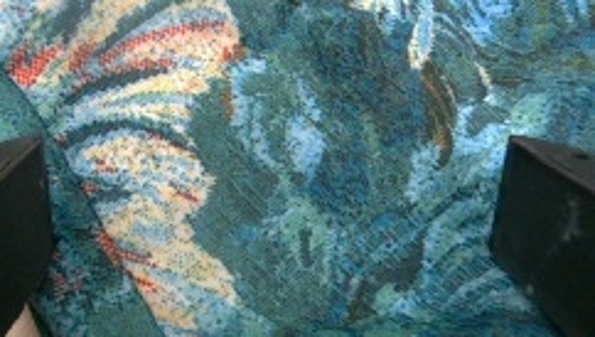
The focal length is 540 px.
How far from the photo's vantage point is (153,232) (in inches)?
3.41

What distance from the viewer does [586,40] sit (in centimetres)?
11.4

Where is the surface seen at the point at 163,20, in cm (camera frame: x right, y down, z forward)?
(-2.6, -2.8, 9.9)

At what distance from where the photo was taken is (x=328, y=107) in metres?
0.097

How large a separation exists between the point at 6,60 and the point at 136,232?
0.041 metres

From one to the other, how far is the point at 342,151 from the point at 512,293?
0.115ft

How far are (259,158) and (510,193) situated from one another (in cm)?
4.1

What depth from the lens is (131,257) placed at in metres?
0.085

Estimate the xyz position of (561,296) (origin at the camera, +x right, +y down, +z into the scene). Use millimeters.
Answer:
(38, 19, 86)

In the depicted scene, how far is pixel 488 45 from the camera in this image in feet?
0.359

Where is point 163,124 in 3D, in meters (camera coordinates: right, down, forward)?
(-0.024, -0.008, 0.092)

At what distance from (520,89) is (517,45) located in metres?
0.011

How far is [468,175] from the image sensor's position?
0.098m

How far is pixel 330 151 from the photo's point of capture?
0.312 feet

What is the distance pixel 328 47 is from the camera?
101 mm

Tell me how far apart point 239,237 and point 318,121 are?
0.98 inches

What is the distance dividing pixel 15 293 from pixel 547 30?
11.0cm

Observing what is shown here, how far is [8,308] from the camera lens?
74 mm
